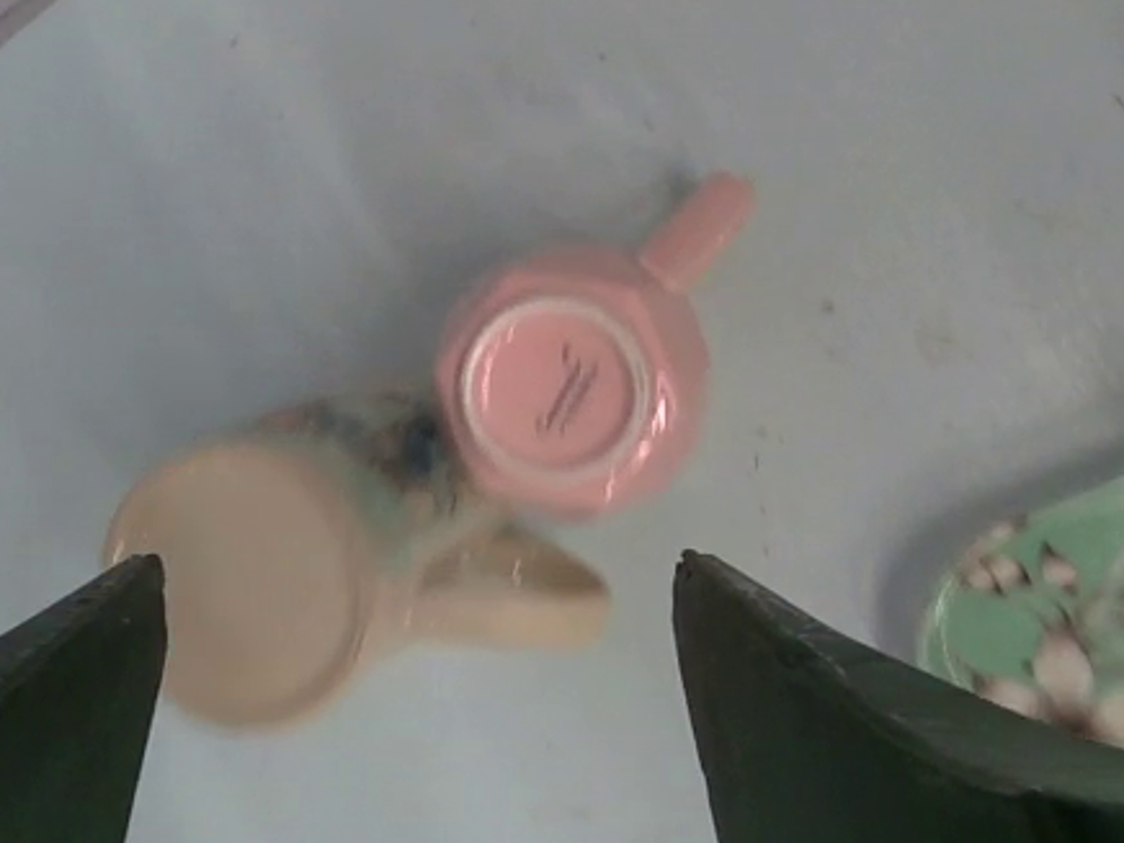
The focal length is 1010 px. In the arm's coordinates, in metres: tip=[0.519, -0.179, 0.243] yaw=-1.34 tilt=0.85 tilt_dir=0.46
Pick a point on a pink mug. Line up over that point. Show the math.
Pink mug: at (573, 359)
Spot straight below the gripper: (532, 501)
Offset right in the picture ≈ 0.010 m
Offset up in the picture ≈ 0.036 m
Picture right, in the arm's axes = (cos(yaw), sin(yaw)) = (cos(-1.34), sin(-1.34)) = (0.229, -0.973)
Picture up, in the arm's axes = (-sin(yaw), cos(yaw)) = (0.973, 0.229)
Move = offset right × picture right + offset up × picture up = 0.010 × (0.229, -0.973) + 0.036 × (0.973, 0.229) = (0.037, -0.001) m
Goal = tip + move = (0.519, -0.179) + (0.037, -0.001) = (0.556, -0.180) m
Distance to move = √(0.037² + (-0.001)²) = 0.037 m
Lined up already (within 0.02 m)? 0.037 ≥ 0.02, so no
